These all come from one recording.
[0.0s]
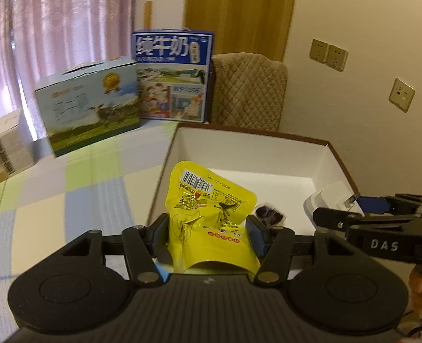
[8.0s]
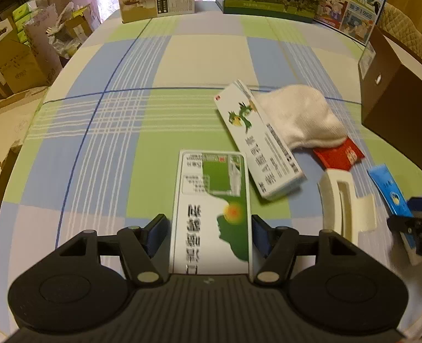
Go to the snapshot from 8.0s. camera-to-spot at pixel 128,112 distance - 9.1 inches
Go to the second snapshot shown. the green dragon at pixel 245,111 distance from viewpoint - 7.5 inches
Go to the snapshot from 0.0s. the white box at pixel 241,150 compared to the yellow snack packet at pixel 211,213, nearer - The yellow snack packet
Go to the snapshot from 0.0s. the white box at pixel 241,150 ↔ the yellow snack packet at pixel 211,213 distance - 12.7 inches
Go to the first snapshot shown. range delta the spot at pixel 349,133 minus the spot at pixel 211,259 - 22.4 inches
